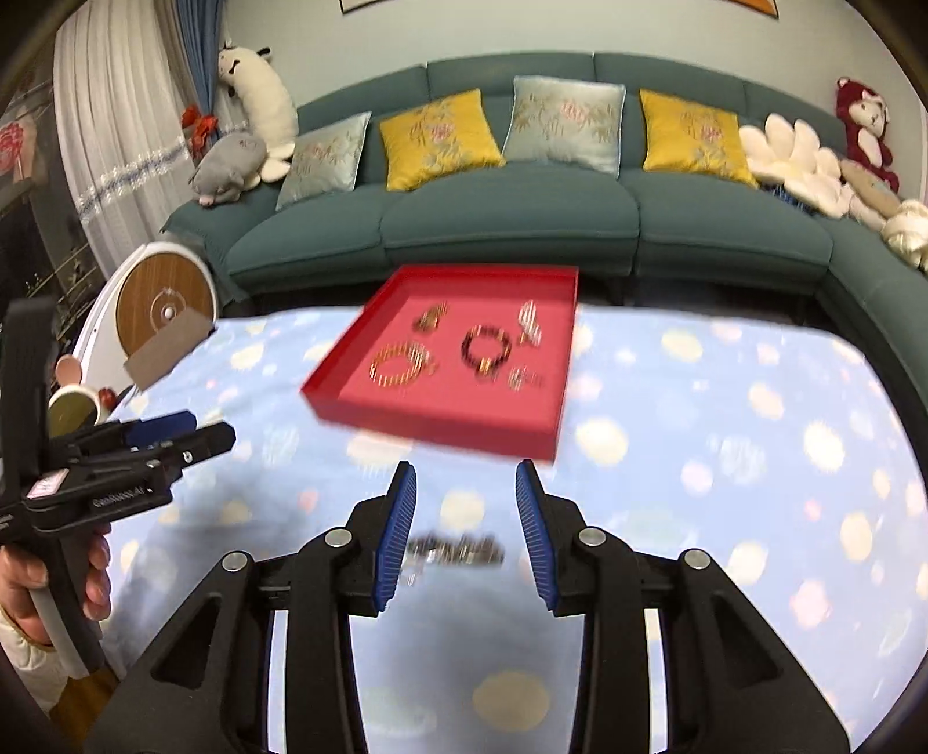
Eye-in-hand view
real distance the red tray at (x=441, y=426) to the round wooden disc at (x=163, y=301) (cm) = 125.0
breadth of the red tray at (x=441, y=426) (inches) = 9.8
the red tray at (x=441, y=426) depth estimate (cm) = 28.0
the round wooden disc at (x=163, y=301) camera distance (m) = 0.904
